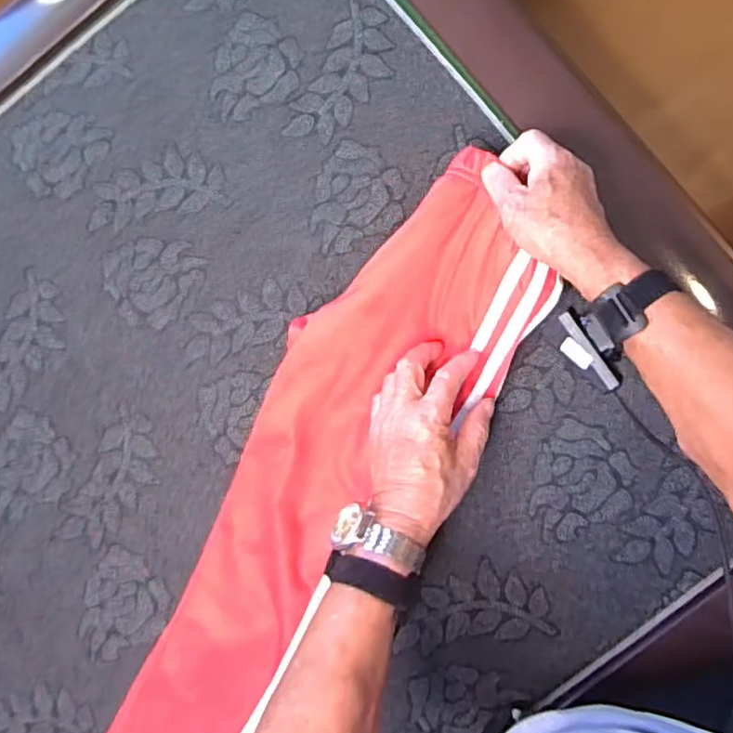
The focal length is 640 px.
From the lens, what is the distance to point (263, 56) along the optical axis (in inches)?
24.30

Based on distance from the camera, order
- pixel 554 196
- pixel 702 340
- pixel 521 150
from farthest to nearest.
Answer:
pixel 521 150 → pixel 554 196 → pixel 702 340

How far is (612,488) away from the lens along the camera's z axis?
57.9cm

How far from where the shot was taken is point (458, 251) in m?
0.556

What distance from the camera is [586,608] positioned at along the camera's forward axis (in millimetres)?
591

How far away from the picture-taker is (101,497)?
2.236 feet

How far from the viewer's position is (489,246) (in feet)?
1.767

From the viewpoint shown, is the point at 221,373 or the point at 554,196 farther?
the point at 221,373

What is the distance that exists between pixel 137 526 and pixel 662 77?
0.826 meters

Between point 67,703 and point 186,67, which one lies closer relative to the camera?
point 186,67

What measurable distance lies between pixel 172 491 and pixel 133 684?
18.1 cm

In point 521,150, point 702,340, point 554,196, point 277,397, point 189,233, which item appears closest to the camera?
point 702,340

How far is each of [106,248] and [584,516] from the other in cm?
53.2

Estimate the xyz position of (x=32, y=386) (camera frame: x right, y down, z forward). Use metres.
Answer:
(-0.338, 0.015, 0.697)

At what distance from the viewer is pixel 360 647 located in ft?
1.538

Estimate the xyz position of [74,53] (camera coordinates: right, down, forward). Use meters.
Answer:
(-0.302, -0.328, 0.660)

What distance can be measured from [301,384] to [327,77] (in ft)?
0.982

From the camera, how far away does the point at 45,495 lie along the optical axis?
69.6 centimetres

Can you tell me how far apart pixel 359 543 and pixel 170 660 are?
27.9cm

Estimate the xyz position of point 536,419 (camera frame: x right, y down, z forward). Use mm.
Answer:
(158, 46, 589)

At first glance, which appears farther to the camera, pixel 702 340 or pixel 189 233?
pixel 189 233

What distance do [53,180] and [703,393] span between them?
64.0 cm

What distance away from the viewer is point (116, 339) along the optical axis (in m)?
0.668
